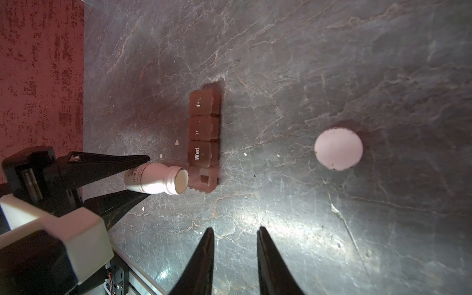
When the white bottle at (153, 180) is spotted after the round white cap at (338, 149) during a straight side-to-side glance across the photo, toward which side, left or right, is the glance moving?
[a] right [b] left
b
Excluding the object nearer the right edge of the view, which one remains, the round white cap at (338, 149) or the white bottle at (153, 180)?
[a] the round white cap [b] the white bottle
b
